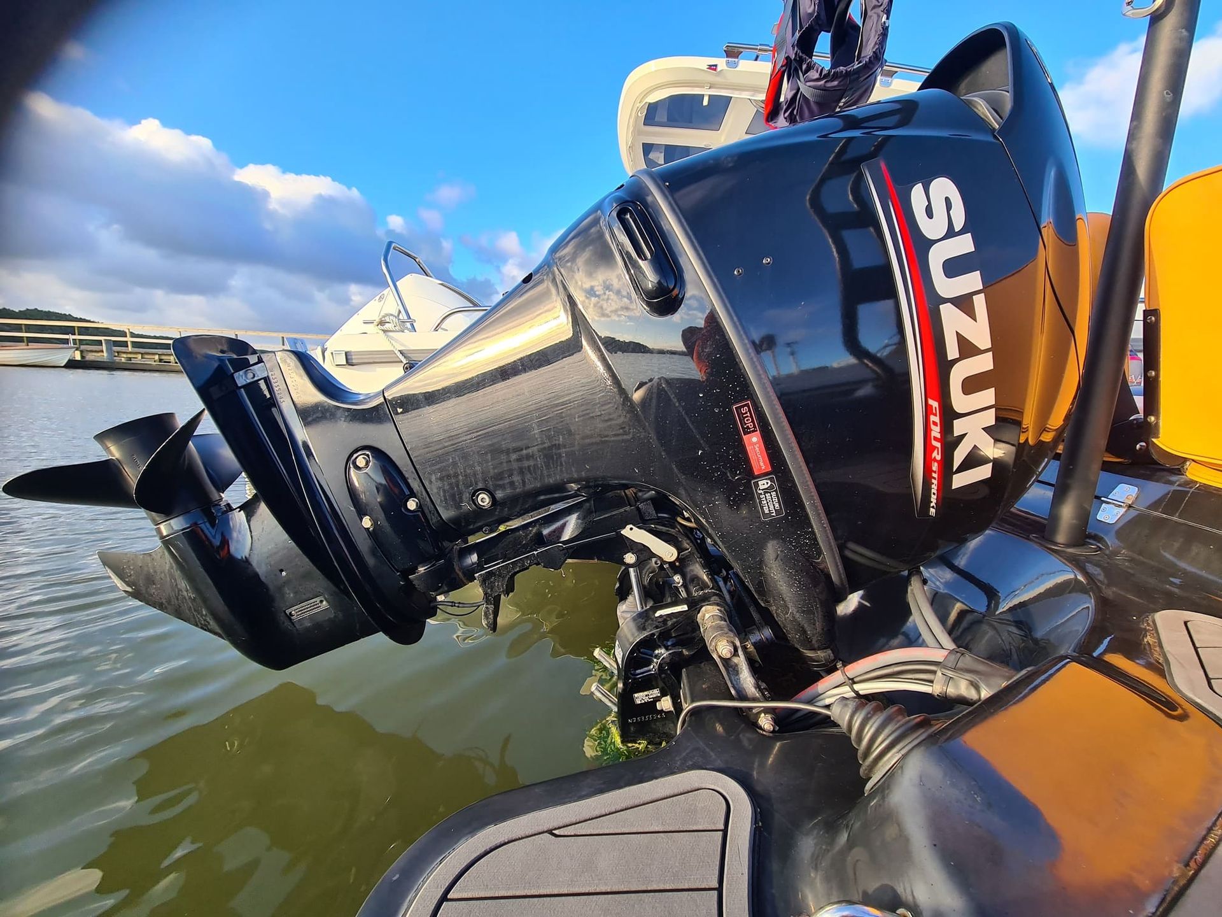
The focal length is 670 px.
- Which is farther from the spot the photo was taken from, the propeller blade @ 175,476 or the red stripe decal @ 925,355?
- The propeller blade
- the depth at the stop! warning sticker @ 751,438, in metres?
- 0.735 metres
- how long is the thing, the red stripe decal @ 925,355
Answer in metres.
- 0.383 metres
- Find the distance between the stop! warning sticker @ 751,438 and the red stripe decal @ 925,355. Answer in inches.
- 7.9 inches
